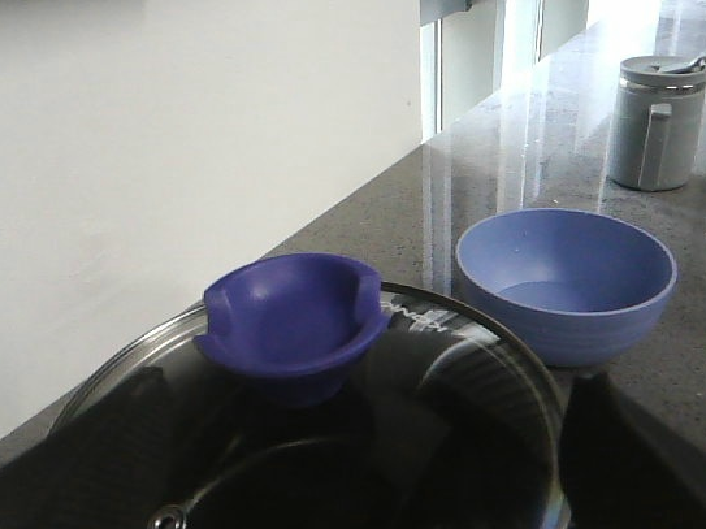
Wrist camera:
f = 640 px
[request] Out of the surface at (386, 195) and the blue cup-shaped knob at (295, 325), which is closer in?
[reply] blue cup-shaped knob at (295, 325)
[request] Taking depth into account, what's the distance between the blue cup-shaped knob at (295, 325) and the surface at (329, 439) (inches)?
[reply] 1.4
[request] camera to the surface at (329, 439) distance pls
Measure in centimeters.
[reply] 19.8
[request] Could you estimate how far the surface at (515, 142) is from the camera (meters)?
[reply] 0.811
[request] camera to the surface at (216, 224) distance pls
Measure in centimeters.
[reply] 53.4
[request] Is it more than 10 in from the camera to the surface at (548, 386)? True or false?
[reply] False.
